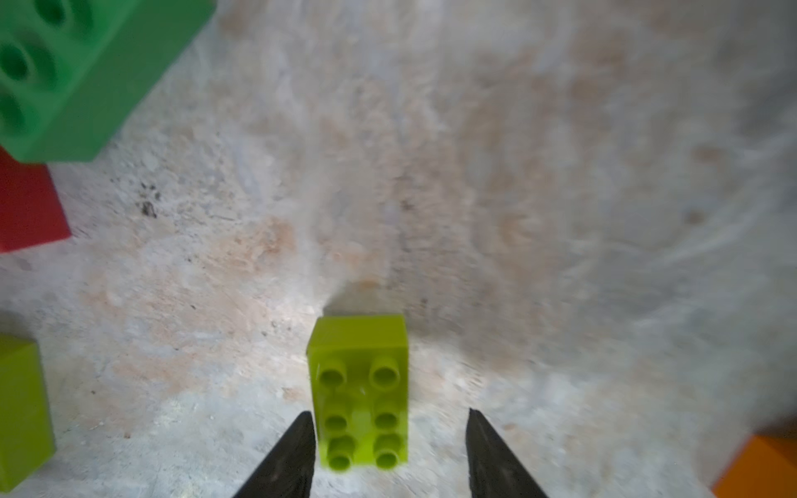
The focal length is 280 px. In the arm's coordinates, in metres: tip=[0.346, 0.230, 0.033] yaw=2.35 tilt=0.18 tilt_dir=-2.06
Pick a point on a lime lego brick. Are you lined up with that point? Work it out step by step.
Lime lego brick: at (358, 353)
Where the gripper would land: (389, 421)
Offset right in the image: about -0.009 m
Offset up in the image: about 0.027 m
Image right, in the arm's axes = (cos(yaw), sin(yaw)) = (cos(2.35), sin(2.35)) = (-0.703, 0.711)
Image up, in the arm's axes = (-sin(yaw), cos(yaw)) = (-0.711, -0.703)
Move = offset right * image right + offset up * image up = -0.009 * (-0.703, 0.711) + 0.027 * (-0.711, -0.703) = (-0.013, -0.025) m
Goal = tip + move = (0.346, 0.230) + (-0.013, -0.025) = (0.333, 0.205) m
Distance to move = sqrt((-0.013)^2 + (-0.025)^2) = 0.028 m
Lined up (within 0.02 m)? 0.028 >= 0.02, so no
